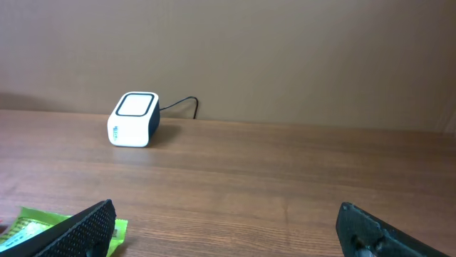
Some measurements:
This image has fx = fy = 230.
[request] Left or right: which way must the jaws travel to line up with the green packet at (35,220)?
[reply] Left
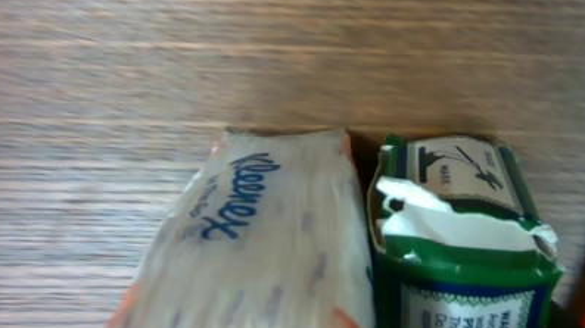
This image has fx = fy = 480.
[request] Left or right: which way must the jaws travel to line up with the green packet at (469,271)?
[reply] Right
